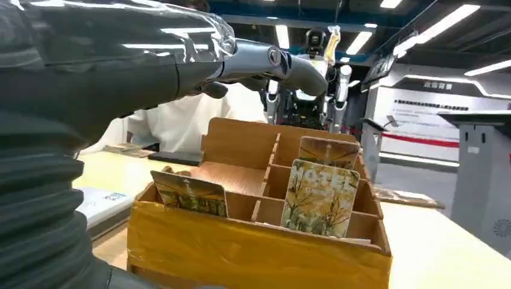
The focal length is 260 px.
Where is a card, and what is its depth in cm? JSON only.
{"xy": [319, 197], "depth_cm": 20.9}
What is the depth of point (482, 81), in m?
5.03
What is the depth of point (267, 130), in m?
0.33
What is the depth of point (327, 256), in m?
0.18
